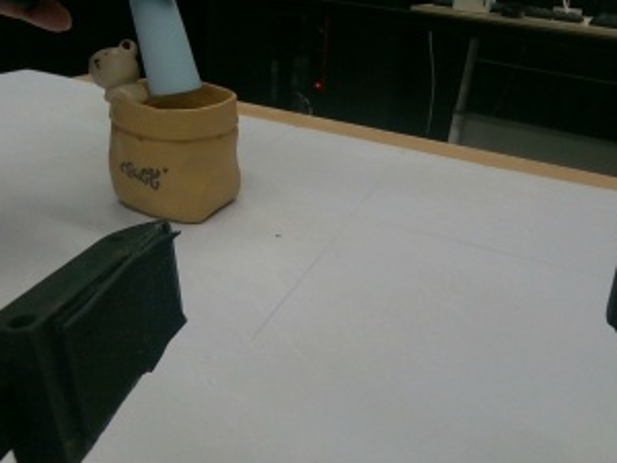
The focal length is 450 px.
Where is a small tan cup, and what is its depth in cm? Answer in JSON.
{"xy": [173, 167], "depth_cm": 27.2}
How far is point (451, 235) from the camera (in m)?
0.309
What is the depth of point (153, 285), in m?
0.078
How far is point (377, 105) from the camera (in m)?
1.746
